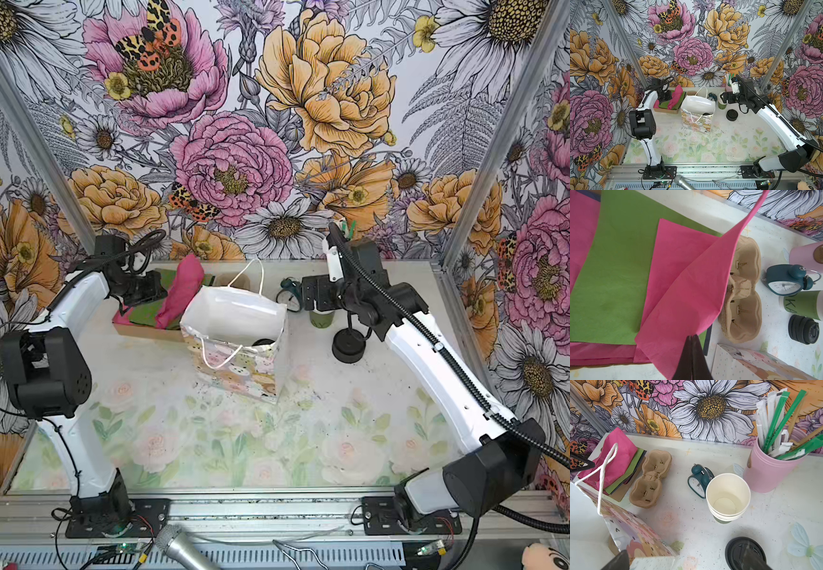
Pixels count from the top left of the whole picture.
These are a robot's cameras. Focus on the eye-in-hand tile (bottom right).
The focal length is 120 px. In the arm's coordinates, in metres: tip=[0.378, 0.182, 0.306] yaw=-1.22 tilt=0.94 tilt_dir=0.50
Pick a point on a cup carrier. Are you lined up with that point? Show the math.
Cup carrier: at (649, 482)
Where the gripper would land, going straight down: (705, 552)
Offset right in the picture ≈ -0.183 m
Offset up in the picture ≈ 0.212 m
Picture right, in the arm's axes = (cos(yaw), sin(yaw)) = (cos(-1.22), sin(-1.22)) = (0.344, -0.939)
Picture up, in the arm's axes = (-sin(yaw), cos(yaw)) = (0.939, 0.344)
Move = offset right · picture right + offset up · picture up = -0.183 · (0.344, -0.939) + 0.212 · (0.939, 0.344) = (0.136, 0.245) m
Goal = tip + move = (0.378, 0.182) + (0.136, 0.245) = (0.514, 0.427) m
Length of the move = √(0.136² + 0.245²) = 0.280 m
Lined up (within 0.02 m)? 0.280 ≥ 0.02, so no
